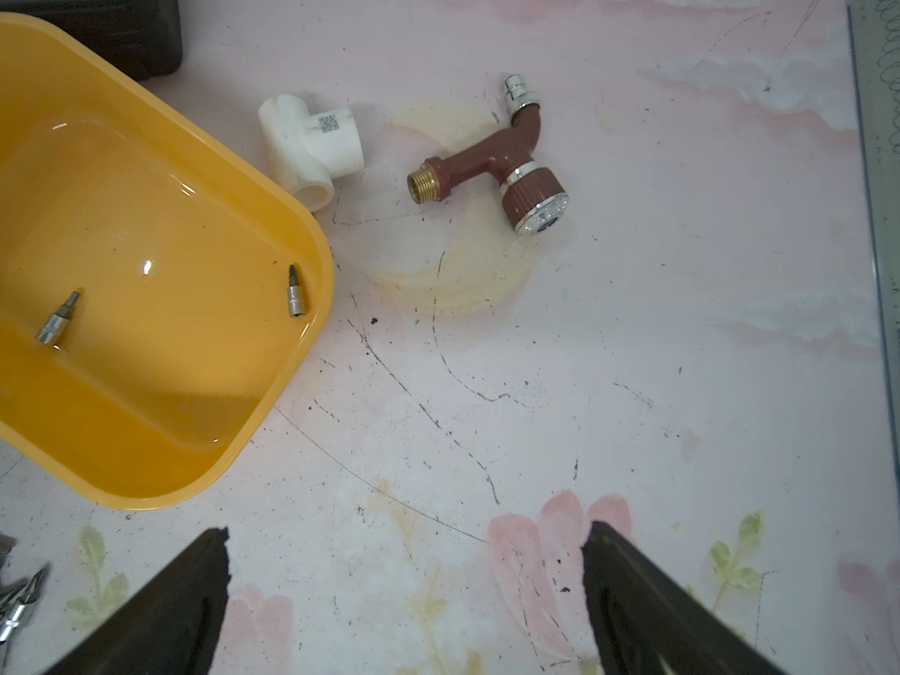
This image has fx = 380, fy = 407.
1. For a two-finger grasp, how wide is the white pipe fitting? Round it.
2 in.
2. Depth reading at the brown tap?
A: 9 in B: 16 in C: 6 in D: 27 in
A
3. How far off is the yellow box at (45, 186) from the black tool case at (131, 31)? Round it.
4 in.
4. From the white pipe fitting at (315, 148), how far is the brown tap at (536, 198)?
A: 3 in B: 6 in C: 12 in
B
